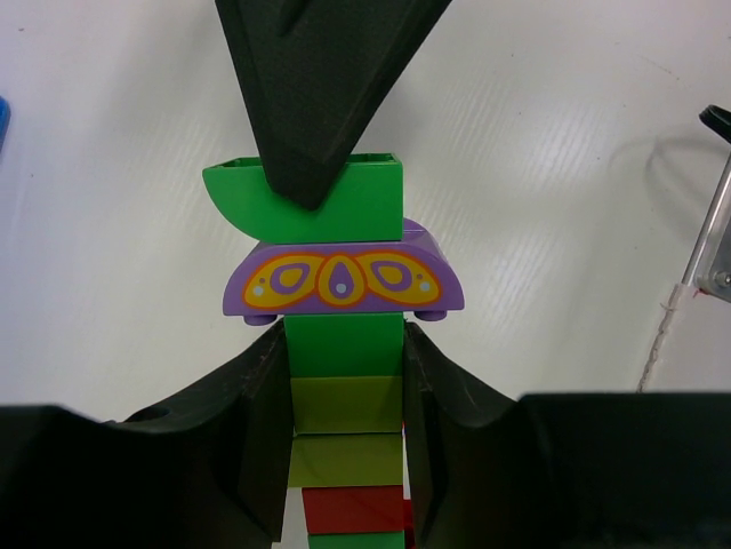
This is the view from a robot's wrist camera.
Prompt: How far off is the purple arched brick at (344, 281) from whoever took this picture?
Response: Around 4.4 in.

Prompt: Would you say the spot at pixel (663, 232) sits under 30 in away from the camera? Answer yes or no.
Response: Yes.

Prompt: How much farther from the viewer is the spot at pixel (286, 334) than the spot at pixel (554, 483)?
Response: Around 3.3 in.

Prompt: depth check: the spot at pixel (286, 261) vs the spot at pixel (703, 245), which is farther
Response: The spot at pixel (703, 245).

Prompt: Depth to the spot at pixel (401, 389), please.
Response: Around 4.9 in.

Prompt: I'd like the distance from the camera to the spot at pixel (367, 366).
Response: Around 4.8 in.

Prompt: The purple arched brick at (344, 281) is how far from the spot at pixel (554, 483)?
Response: Around 3.2 in.

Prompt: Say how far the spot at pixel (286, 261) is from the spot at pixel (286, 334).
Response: Around 0.8 in.

